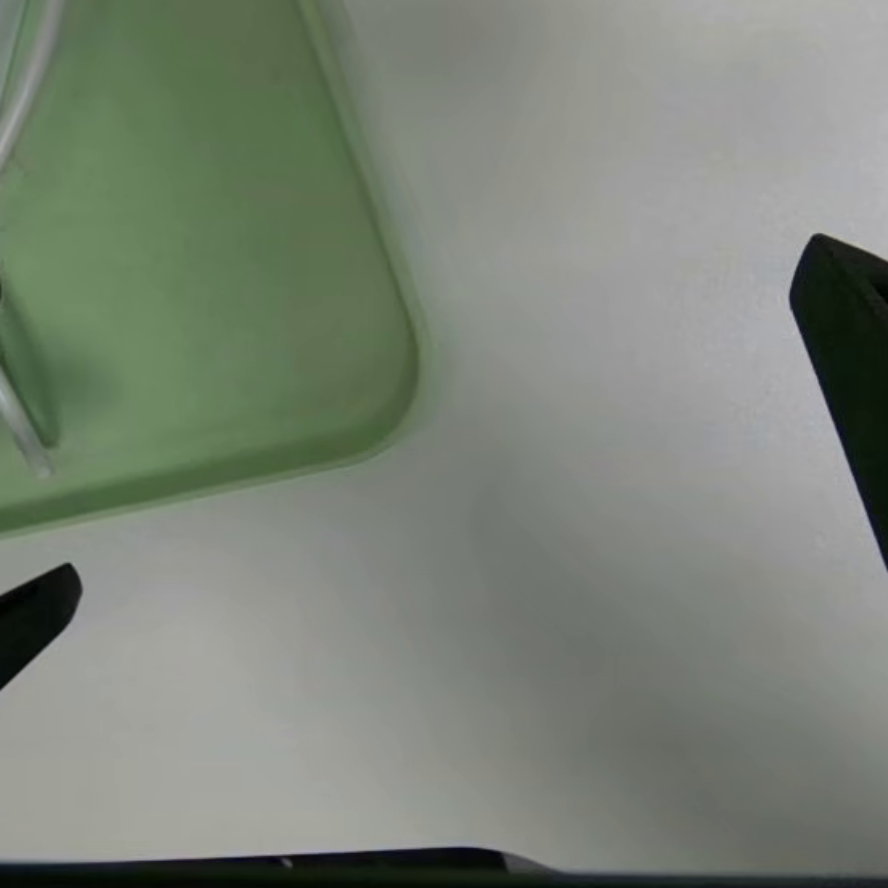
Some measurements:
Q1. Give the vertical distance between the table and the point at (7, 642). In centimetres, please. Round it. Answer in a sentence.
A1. Its height is 11 centimetres.

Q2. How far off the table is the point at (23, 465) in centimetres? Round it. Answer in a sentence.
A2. It's 0 centimetres up.

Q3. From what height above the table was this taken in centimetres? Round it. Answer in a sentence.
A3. It's 28 centimetres up.

